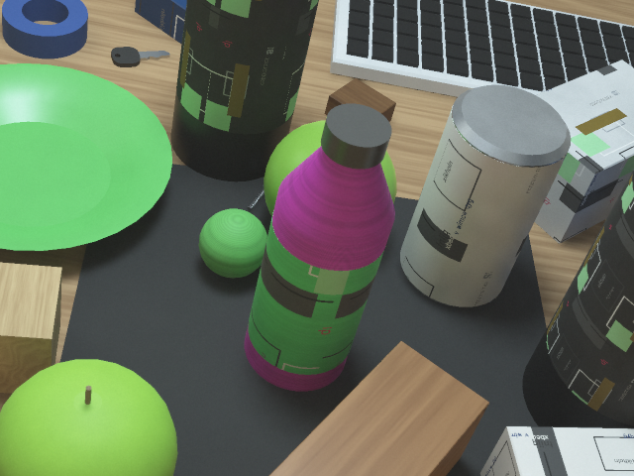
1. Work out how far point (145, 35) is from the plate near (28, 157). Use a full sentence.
Point (145, 35) and the plate near (28, 157) sit about 16.4 cm from each other.
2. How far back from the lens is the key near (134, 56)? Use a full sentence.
The range from the camera to the key near (134, 56) is 73.3 cm.
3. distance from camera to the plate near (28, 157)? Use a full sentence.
Measured from the camera, the plate near (28, 157) is 63.9 cm away.
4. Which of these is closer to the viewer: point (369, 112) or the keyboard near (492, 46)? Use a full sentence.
Looking at point (369, 112) and the keyboard near (492, 46), what sits nearer the lens is point (369, 112).
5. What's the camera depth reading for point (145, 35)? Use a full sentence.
From where the picture was taken, point (145, 35) is about 75.8 cm away.
